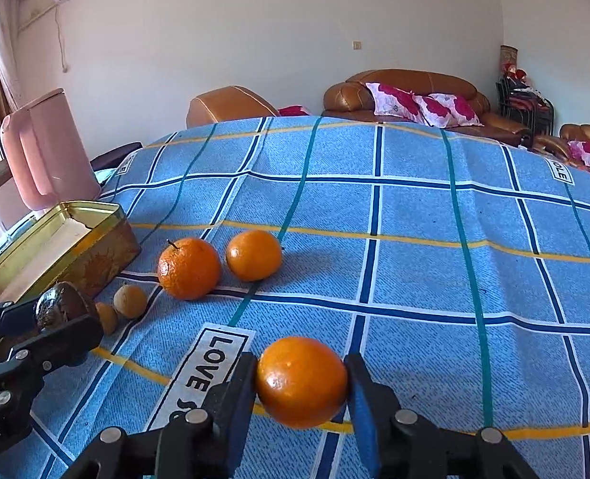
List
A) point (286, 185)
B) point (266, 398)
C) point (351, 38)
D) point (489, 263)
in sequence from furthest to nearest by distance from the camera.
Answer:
point (351, 38), point (286, 185), point (489, 263), point (266, 398)

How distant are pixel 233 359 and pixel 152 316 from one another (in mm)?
79

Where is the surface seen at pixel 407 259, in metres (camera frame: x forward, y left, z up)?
(0.209, -0.084, -0.013)

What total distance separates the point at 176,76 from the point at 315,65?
119.4cm

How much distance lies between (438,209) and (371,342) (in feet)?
0.52

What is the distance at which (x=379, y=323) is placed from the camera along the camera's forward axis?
0.541 ft

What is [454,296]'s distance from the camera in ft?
0.57

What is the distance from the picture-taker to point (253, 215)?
0.904 ft

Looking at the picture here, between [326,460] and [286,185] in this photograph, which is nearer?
[326,460]

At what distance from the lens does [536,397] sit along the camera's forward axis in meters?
0.10

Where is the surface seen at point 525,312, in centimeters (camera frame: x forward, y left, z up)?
(15.0, -15.8, -4.3)

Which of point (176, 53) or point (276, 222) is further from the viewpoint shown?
point (176, 53)

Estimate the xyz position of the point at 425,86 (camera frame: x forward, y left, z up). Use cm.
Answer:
(240.2, -125.2, 156.4)

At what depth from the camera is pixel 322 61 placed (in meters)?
2.32

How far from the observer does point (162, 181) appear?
36.7 centimetres

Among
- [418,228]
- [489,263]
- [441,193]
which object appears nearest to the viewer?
[489,263]

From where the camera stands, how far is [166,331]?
176 mm

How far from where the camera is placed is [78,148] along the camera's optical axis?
37.7cm

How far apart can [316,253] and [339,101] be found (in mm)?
2422

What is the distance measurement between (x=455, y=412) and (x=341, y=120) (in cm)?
32.1

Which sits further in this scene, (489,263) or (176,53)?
(176,53)

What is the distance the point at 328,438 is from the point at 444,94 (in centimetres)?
309.2

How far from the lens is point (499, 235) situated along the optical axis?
213 mm
